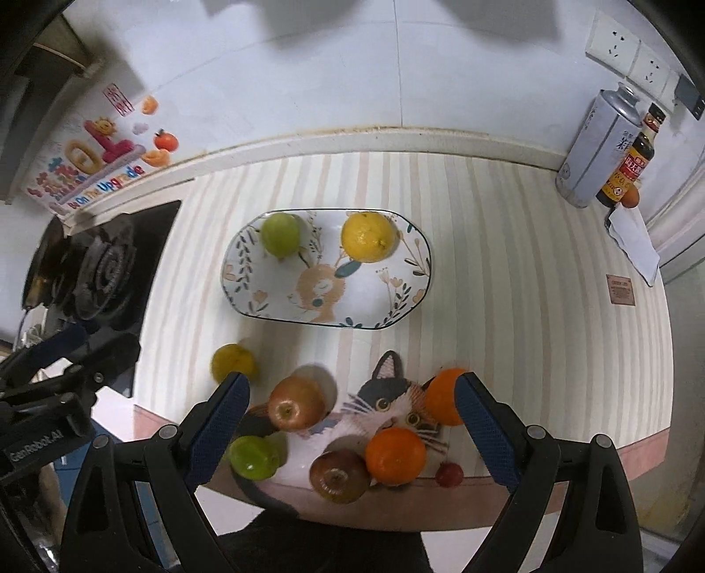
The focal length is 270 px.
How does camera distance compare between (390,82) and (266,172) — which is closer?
(390,82)

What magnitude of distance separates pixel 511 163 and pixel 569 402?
393 millimetres

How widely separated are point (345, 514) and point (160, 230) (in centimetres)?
58.8

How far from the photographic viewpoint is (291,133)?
398mm

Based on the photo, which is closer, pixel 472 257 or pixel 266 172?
pixel 472 257

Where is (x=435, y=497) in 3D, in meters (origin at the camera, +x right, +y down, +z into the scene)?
(0.101, 0.235, 0.250)

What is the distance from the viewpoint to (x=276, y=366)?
33.0cm

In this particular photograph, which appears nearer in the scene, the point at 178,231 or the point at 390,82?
the point at 390,82

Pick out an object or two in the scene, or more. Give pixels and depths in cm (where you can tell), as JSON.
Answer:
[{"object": "silver can", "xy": [594, 150]}, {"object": "cat-face mat", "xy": [393, 401], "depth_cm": 29.7}, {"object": "white cloth", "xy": [634, 242]}, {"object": "dark sauce bottle", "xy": [629, 162]}, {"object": "striped counter", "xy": [506, 272], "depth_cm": 32.1}, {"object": "oval plate", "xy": [272, 304], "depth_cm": 34.3}]

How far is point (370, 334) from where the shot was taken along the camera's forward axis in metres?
0.33

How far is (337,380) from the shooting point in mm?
314

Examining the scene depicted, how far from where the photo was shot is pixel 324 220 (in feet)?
1.19

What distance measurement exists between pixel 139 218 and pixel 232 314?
0.41m

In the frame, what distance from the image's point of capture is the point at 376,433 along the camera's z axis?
287 millimetres

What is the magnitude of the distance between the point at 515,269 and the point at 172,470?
39.1 cm

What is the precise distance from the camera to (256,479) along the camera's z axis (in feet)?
0.82

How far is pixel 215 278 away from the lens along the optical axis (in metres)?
0.39

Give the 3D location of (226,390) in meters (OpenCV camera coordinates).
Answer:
(-0.048, 0.035, 0.093)
